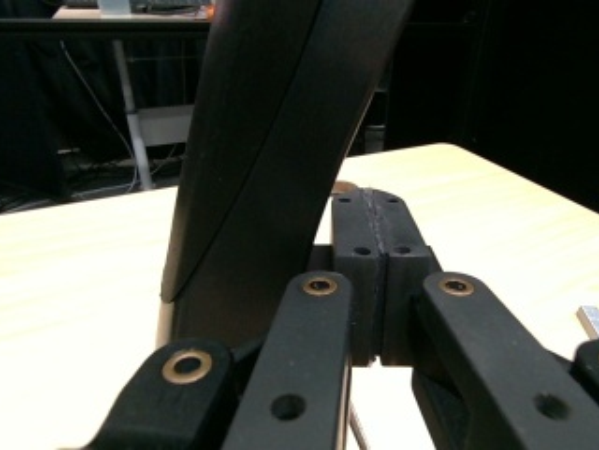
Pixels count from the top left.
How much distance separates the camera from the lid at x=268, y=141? 8.4 centimeters
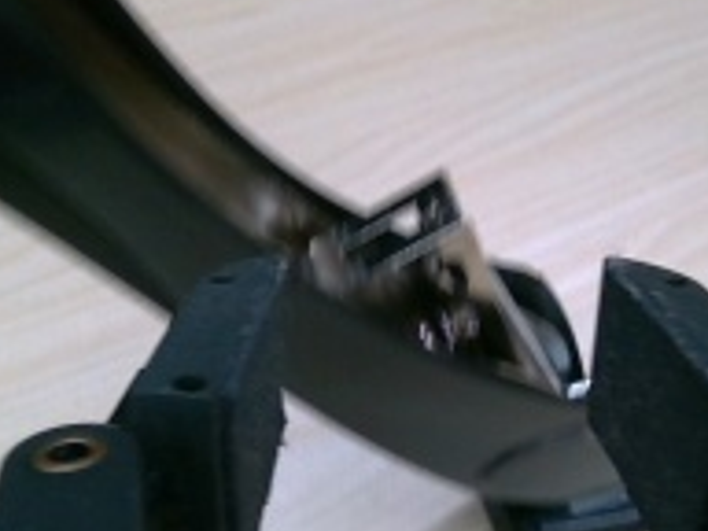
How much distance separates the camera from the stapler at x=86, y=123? 11.2 centimeters
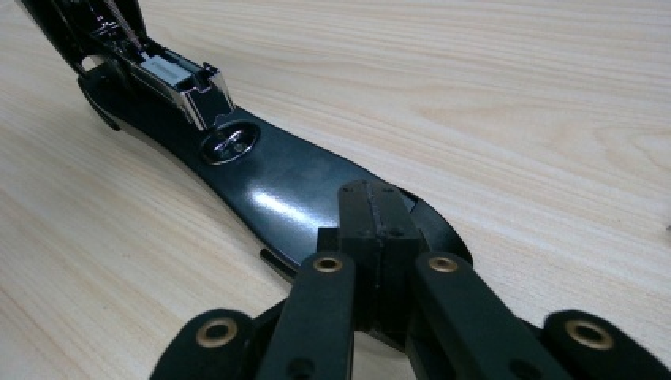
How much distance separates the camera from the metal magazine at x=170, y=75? 13.3 centimeters
